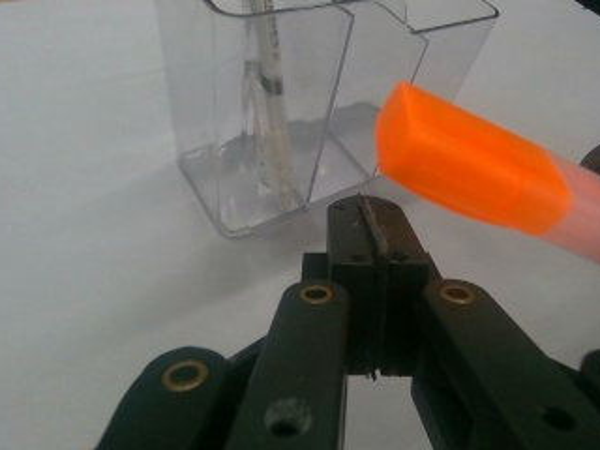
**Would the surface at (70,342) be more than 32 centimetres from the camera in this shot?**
Nope

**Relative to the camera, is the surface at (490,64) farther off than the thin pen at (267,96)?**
Yep

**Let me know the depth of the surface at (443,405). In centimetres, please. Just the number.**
7

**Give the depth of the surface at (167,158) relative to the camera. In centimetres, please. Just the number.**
21

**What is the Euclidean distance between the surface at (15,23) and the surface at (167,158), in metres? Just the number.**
0.15

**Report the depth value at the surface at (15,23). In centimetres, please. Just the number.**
26

